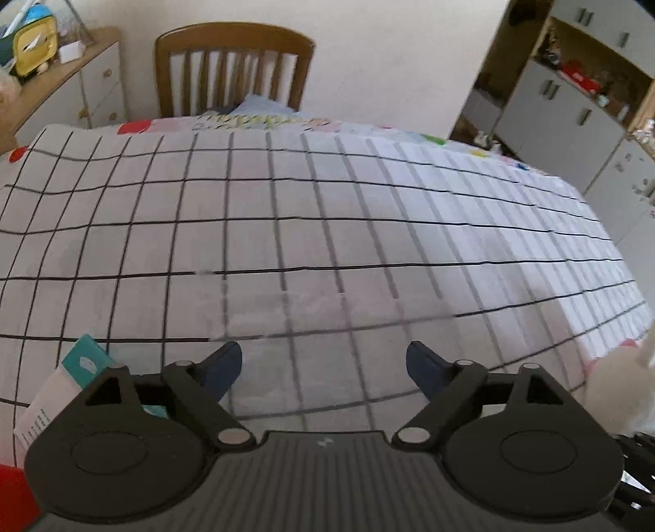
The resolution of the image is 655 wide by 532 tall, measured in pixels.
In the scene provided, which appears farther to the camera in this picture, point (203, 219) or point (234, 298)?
point (203, 219)

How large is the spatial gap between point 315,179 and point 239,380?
0.184 meters

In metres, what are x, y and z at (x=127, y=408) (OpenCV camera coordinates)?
(-0.050, 0.034, 0.060)

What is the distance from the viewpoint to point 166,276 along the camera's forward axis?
7.17 inches

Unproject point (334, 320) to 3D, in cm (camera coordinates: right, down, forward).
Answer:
(0.6, 3.0, 19.0)

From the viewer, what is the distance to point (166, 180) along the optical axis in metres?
0.230

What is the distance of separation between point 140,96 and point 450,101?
114.9 centimetres

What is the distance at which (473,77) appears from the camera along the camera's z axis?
93.9 cm

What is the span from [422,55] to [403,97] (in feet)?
0.622

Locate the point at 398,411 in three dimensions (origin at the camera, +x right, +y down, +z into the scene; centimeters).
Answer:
(4.3, 8.1, 16.3)

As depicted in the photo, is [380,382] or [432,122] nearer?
[380,382]

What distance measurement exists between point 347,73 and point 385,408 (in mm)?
1032

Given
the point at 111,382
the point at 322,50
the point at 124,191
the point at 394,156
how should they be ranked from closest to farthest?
1. the point at 111,382
2. the point at 124,191
3. the point at 394,156
4. the point at 322,50

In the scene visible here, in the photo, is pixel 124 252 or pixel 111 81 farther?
pixel 111 81

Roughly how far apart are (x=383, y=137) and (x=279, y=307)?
26.4 cm

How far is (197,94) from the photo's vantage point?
752 mm

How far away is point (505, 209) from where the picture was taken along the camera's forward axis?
1.044 feet

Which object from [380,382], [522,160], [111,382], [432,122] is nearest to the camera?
[111,382]

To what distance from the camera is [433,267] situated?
236 millimetres

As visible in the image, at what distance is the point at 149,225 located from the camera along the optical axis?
7.91 inches

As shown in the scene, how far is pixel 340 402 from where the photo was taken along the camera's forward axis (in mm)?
160

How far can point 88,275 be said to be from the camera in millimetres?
166

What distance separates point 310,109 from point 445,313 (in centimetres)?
96.9
